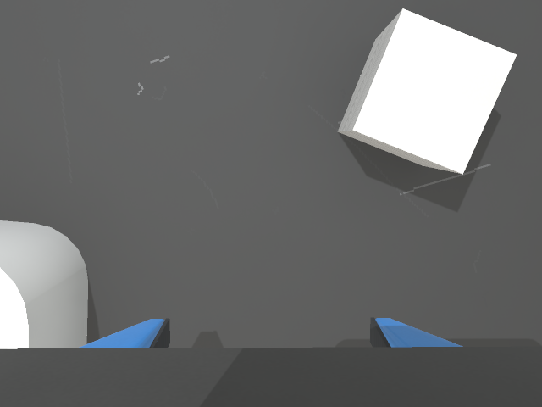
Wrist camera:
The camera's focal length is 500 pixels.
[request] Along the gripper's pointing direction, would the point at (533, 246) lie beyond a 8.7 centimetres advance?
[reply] no
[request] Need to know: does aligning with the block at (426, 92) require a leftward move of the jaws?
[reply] no
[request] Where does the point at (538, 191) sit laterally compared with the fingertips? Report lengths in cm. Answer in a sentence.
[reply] Centering the tool tip on the point at (538, 191) calls for a sideways translation of 10.9 centimetres right.
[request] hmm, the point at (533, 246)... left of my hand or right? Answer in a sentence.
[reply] With respect to the fingers, the point at (533, 246) is located on the right.
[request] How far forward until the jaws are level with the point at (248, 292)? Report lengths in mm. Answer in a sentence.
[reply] The remaining forward travel before the fingers are even with the point at (248, 292) is 48 millimetres.
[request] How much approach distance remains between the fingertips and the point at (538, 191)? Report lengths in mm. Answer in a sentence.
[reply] The forward offset of the point at (538, 191) from the gripper's fingertips along the gripper's axis is 44 millimetres.
